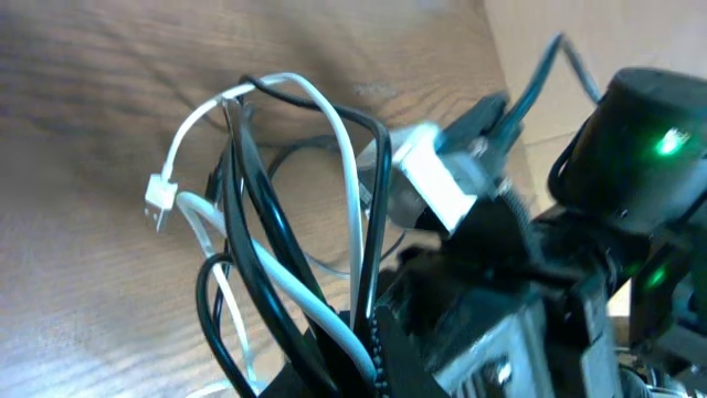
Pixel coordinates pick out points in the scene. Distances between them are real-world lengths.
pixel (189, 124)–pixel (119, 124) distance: 4.8 cm
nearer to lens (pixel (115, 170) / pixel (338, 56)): Pixel (115, 170)
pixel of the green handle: No green handle in view
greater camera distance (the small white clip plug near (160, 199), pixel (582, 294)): The small white clip plug near (160, 199)
